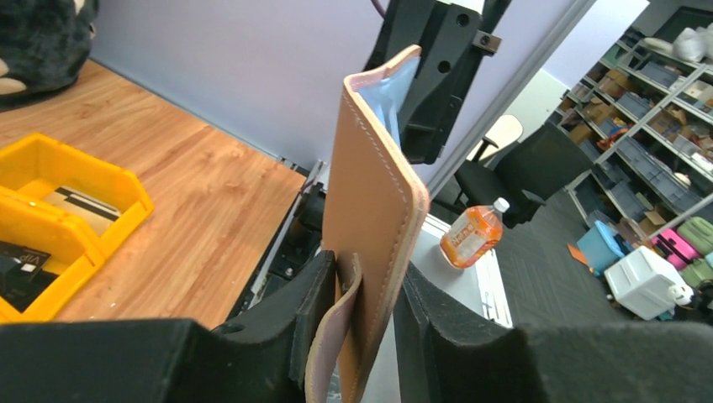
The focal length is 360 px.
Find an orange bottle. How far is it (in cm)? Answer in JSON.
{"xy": [473, 234], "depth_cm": 85.6}
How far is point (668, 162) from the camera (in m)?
3.871
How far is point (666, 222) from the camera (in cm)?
356.6
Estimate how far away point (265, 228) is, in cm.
70.4
